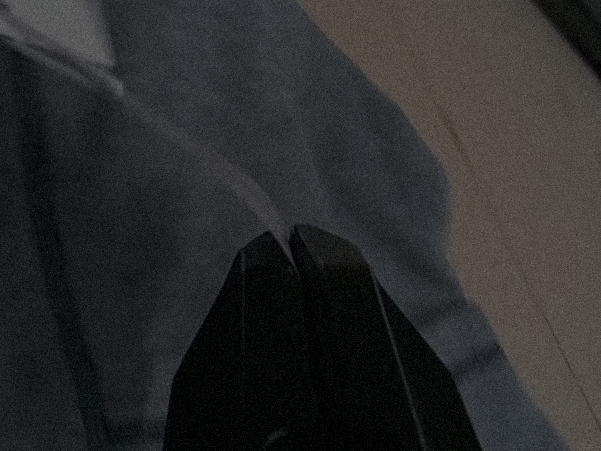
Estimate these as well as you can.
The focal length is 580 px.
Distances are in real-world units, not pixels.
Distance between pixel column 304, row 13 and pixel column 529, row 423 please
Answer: As the crow flies, pixel column 304, row 13 to pixel column 529, row 423 is 167 millimetres.
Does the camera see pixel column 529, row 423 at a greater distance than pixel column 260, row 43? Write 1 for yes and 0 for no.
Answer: 1
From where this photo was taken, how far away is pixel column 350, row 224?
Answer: The picture puts pixel column 350, row 224 at a depth of 191 millimetres.
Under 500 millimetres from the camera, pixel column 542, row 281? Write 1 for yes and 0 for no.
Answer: 1
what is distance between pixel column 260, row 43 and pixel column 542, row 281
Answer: Straight-line distance, pixel column 260, row 43 to pixel column 542, row 281: 203 millimetres.
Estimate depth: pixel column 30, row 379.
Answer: The depth of pixel column 30, row 379 is 108 millimetres.
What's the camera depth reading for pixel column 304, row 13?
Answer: The estimated depth of pixel column 304, row 13 from the camera is 218 millimetres.
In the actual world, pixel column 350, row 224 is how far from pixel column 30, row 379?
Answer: Pixel column 30, row 379 lies at a distance from pixel column 350, row 224 of about 111 millimetres.
